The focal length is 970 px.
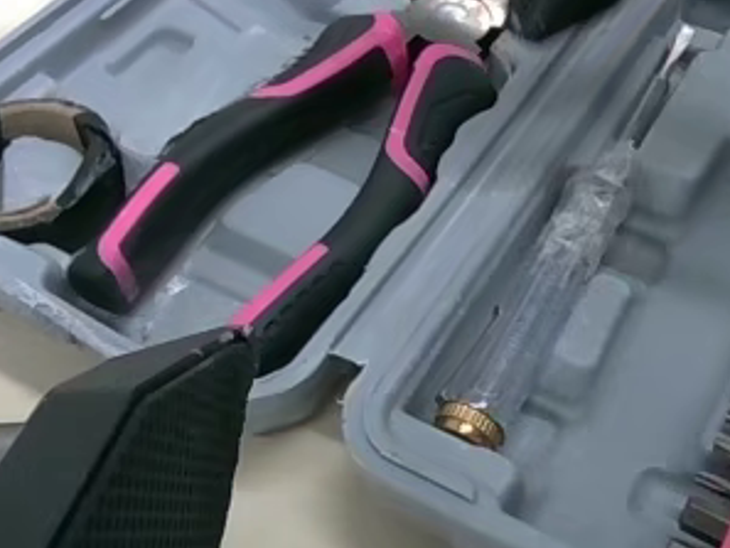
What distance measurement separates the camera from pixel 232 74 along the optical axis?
0.240 metres

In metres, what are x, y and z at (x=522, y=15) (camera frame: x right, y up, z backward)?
(0.030, 0.049, -0.180)

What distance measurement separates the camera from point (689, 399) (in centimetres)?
17.8

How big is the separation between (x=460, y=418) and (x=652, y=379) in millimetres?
40

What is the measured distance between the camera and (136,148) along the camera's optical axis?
228 millimetres

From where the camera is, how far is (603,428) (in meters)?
0.174

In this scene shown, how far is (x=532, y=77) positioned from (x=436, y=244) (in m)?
0.058

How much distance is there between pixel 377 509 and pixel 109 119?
12.0 cm

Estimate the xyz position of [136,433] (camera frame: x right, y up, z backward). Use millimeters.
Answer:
(-16, -12, -73)

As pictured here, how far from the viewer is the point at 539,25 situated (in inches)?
7.05

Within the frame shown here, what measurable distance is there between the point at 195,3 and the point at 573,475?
17.0cm

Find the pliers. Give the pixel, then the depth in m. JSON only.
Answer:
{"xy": [207, 168], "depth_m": 0.216}

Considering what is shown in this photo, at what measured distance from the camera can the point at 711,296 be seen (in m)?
0.193

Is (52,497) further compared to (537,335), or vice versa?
(537,335)

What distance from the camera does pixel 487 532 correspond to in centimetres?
15.4

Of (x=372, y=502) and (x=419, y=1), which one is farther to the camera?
(x=419, y=1)

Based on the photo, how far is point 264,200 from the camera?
219mm

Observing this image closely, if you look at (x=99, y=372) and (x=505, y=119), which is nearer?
(x=99, y=372)
